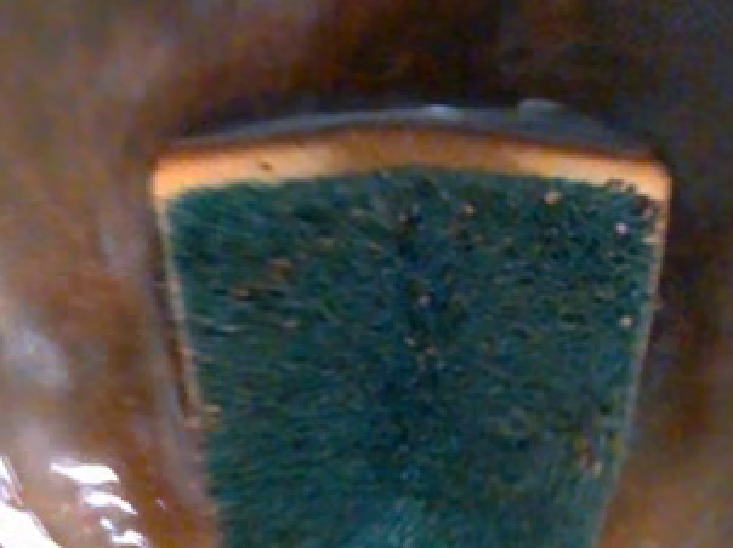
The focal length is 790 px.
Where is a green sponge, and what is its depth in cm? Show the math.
Location: (413, 284)
Edges: (205, 443), (622, 443)
Apparent span = 622 - 205 = 417 px
True span: about 4.3 cm
Distance = focal length * true span / apparent span = 790 * 4.3 / 417 = 8.1 cm
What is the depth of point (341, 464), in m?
0.080
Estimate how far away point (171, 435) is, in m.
0.109
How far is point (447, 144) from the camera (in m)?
0.073
